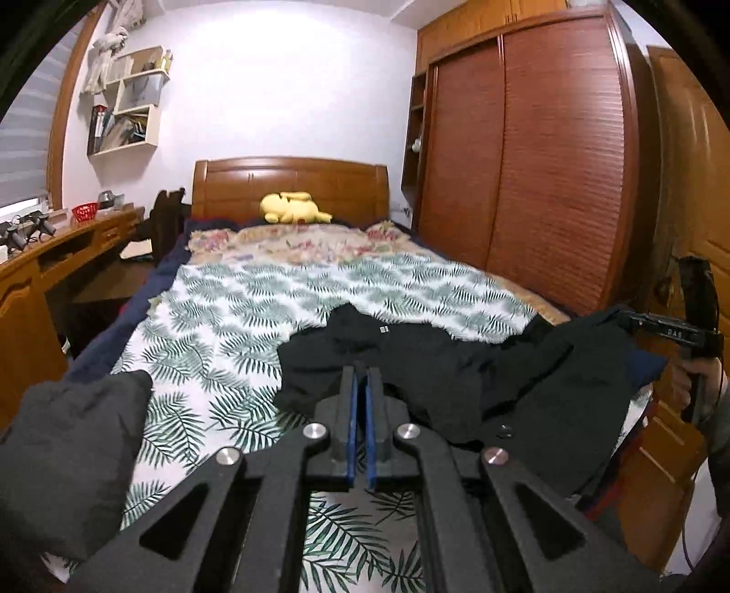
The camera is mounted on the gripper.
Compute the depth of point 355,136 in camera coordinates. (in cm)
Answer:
193.1 cm
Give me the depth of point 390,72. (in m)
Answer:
1.750 m
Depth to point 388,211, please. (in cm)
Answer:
218.0 cm
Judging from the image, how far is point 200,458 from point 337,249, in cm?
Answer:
130.4 cm
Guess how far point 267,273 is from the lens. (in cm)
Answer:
103.4 cm
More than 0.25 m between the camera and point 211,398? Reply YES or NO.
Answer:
YES
